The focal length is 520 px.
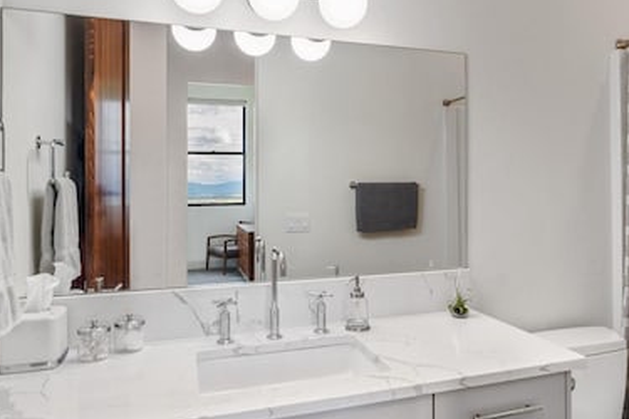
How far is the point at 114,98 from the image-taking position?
1.58m

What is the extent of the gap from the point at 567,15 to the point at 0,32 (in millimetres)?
2023

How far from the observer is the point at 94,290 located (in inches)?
62.0

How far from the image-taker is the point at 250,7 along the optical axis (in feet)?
5.48

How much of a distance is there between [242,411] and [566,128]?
1.72 meters

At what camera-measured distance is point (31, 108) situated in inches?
59.9

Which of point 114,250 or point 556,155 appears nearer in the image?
point 114,250

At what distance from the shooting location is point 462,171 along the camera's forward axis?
194 centimetres

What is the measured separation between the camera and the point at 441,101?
1.90 m

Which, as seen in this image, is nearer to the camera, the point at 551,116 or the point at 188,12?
the point at 188,12

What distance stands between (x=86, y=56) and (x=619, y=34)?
2.10 m

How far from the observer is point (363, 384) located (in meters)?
1.22

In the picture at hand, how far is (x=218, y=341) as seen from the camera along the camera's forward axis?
1581mm

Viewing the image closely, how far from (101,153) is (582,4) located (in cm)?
195

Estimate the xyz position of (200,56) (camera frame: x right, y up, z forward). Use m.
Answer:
(-0.36, 0.49, 1.65)

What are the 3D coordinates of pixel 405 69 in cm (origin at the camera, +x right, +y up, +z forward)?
(33, 51, 185)

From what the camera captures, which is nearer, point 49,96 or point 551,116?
point 49,96

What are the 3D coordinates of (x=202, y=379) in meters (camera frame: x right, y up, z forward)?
(-0.31, -0.47, 1.49)

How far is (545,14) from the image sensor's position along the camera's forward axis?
2.02 m

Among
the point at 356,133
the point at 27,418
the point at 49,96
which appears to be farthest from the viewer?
the point at 356,133

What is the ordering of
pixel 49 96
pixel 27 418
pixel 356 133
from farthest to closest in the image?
pixel 356 133
pixel 49 96
pixel 27 418

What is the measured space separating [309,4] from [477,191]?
92cm

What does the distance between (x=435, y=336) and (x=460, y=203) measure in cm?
56
